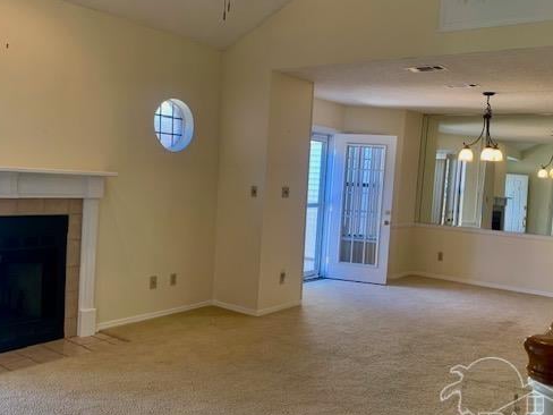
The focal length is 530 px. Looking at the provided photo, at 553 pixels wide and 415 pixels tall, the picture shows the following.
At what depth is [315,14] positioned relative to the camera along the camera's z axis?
15.9ft

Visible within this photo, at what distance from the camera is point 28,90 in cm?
399

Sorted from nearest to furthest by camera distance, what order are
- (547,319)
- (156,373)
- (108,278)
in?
(156,373) → (108,278) → (547,319)

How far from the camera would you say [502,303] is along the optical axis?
647cm

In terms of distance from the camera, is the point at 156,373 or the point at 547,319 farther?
the point at 547,319

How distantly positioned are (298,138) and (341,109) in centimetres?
213

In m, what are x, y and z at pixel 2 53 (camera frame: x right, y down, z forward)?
(-1.97, -1.10, 3.83)

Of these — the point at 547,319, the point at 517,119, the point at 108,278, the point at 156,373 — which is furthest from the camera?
the point at 517,119

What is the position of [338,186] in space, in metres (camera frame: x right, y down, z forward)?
(0.88, -0.30, 7.55)

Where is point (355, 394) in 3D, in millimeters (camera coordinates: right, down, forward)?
(519, 1227, 3483)

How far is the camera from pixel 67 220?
4296 millimetres

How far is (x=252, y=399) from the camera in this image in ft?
10.9

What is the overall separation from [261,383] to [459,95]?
411 cm

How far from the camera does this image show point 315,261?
7681mm

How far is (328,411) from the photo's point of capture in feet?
10.5

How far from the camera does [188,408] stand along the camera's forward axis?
314 cm

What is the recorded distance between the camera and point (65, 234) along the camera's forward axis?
14.1 feet

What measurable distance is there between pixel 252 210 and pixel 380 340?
177 centimetres

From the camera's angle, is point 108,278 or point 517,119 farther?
point 517,119

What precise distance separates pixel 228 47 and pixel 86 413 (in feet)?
12.5

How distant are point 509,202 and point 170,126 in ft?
16.6

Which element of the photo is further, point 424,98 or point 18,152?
point 424,98

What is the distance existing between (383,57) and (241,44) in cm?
162
